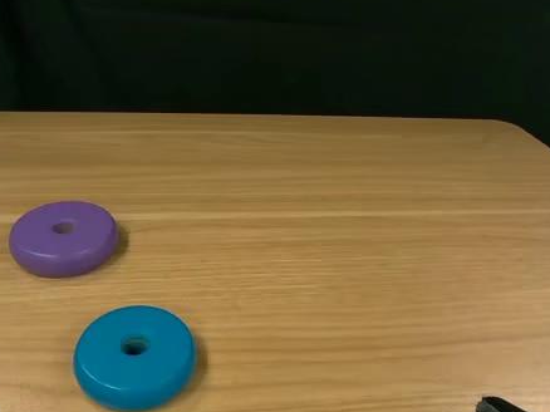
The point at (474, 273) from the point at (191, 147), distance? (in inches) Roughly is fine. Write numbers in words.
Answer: twelve inches
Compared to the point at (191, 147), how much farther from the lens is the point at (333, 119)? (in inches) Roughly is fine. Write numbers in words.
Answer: four inches
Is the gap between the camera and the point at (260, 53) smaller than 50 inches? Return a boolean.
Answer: true
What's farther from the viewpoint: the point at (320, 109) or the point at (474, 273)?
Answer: the point at (320, 109)
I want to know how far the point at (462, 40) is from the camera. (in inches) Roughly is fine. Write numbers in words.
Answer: twenty-eight inches
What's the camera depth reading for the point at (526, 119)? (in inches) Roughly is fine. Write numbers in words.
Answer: thirty-one inches
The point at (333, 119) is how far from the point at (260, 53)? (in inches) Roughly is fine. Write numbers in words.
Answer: six inches
